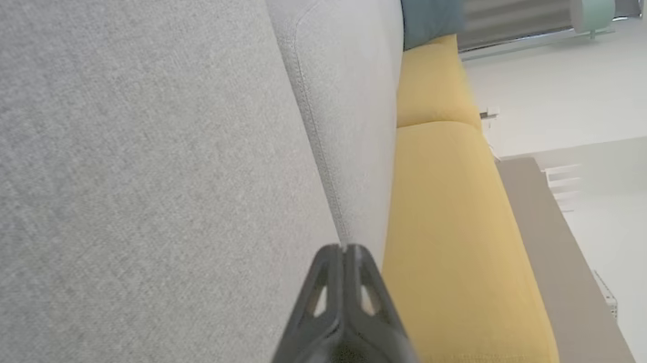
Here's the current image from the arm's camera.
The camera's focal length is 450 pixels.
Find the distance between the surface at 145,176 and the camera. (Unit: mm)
196 mm.
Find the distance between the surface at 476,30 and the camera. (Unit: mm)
3594 mm.
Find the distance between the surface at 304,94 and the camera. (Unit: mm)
624 mm.
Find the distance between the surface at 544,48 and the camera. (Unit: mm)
3238 mm.
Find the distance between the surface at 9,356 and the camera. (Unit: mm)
131 mm.
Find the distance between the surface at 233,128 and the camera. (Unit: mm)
279 mm.
